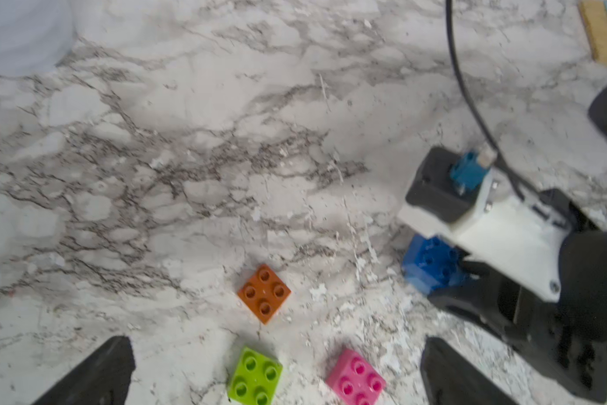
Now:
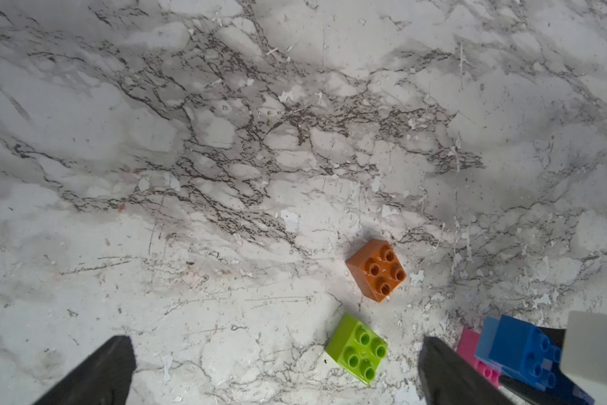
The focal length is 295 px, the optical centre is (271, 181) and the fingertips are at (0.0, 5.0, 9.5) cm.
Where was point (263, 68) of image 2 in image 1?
[132, 146]
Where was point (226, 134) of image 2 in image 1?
[104, 207]
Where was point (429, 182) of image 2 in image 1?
[312, 198]
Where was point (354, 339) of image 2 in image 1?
[243, 367]
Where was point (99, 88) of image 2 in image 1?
out of view
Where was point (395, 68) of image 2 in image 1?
[258, 112]
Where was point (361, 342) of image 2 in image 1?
[248, 368]
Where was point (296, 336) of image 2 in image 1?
[193, 379]
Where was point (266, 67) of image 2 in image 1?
[136, 144]
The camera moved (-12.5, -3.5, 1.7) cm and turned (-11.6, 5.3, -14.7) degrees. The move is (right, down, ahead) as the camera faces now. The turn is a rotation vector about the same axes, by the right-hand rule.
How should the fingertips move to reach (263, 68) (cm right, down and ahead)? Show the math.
Match in image 1: (132, 146)
Lens distortion: small
Without the rotation = (132, 146) rotated by (11.6, -5.3, 14.7) degrees = (111, 38)
Shift in x = 111 - 263 = -152 px
Pixels from centre = 111 - 271 = -160 px
Depth = (focal length × move right - pixels from centre × move ahead) / shift = (295 × (-12.5) - (-160) × 1.7) / (-152) = (-3687.5 - (-272)) / (-152) = -3415.5 / (-152) = 22.5 cm
Right of the camera ≈ -0.6 cm
Down from the camera ≈ -8.1 cm
Offset = (right, down, depth) - fingertips = (-0.6, -8.1, 22.5) - (0.0, 5.0, 9.5) = (-0.6, -13.1, 13.0) cm
Between the fingers? no
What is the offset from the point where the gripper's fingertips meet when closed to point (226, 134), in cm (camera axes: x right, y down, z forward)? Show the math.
Match in image 1: (104, 207)
Lens distortion: small
Without the rotation = (104, 207) rotated by (11.6, -5.3, 14.7) degrees = (69, 97)
Shift in x = 69 - 226 = -157 px
Pixels from centre = 69 - 271 = -202 px
Depth = (focal length × move right - pixels from centre × move ahead) / shift = (295 × (-12.5) - (-202) × 1.7) / (-157) = (-3687.5 - (-343.4)) / (-157) = -3344.1 / (-157) = 21.3 cm
Right of the camera ≈ -3.2 cm
Down from the camera ≈ -3.2 cm
Offset = (right, down, depth) - fingertips = (-3.2, -3.2, 21.3) - (0.0, 5.0, 9.5) = (-3.2, -8.2, 11.8) cm
Between the fingers? no
